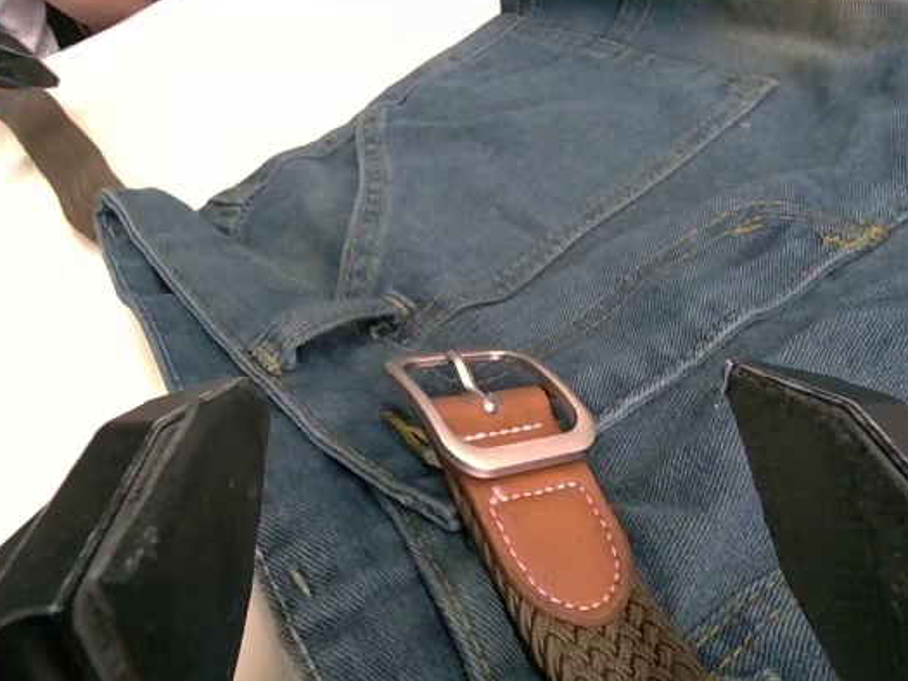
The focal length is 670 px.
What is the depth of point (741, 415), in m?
0.101
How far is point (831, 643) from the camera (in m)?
0.077
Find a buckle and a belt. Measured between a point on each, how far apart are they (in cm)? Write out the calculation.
Buckle: at (485, 462), depth ~ 14.3 cm
Belt: at (549, 540), depth ~ 13.6 cm
Difference across the image ~ 2.0 cm
Depth difference = 14.3 - 13.6 = 0.7 cm
Distance = sqrt(difference across the image**2 + depth difference**2) = sqrt(2.0**2 + 0.7**2) = 2.1 cm
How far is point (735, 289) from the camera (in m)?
0.195
